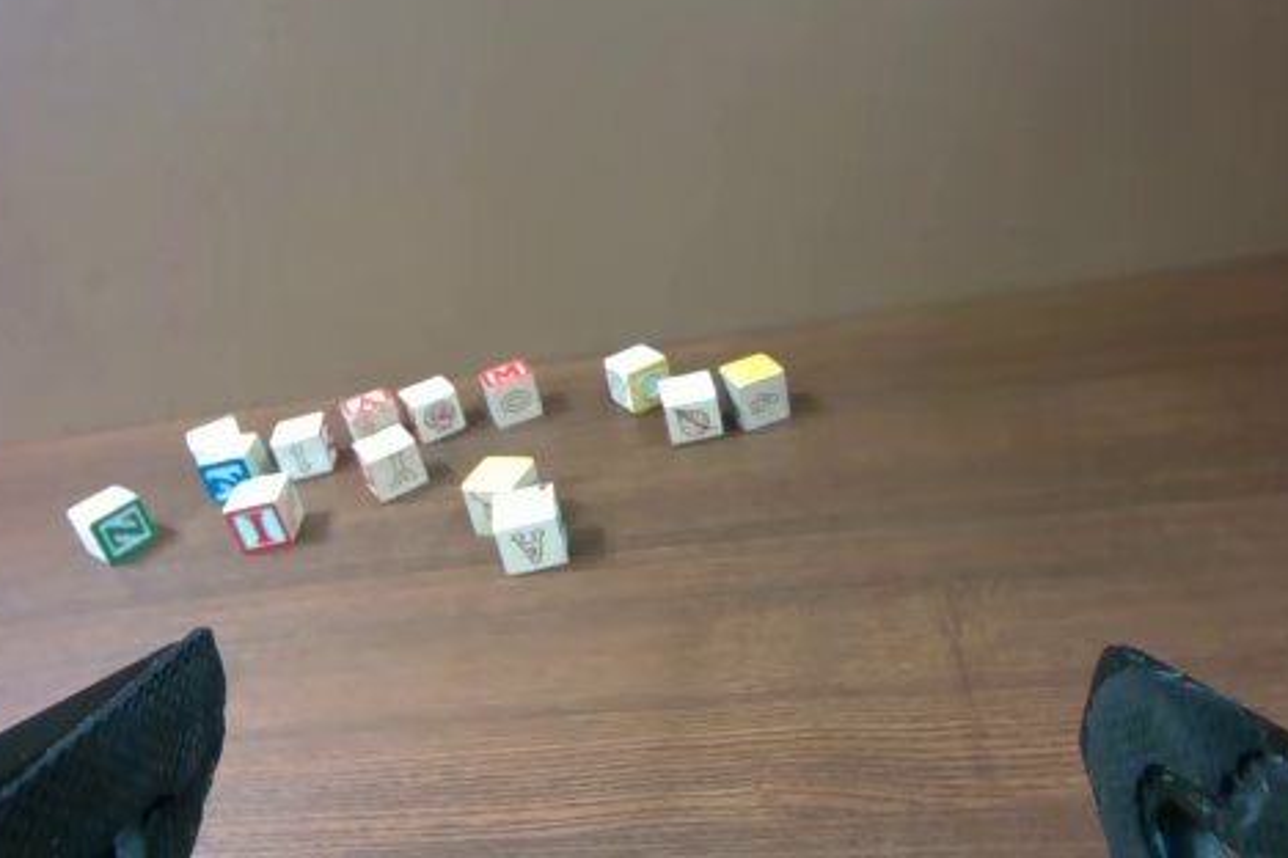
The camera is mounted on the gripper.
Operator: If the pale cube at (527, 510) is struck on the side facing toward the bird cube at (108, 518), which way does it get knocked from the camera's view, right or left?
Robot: right
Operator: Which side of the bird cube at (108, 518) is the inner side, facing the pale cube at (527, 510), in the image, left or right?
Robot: right
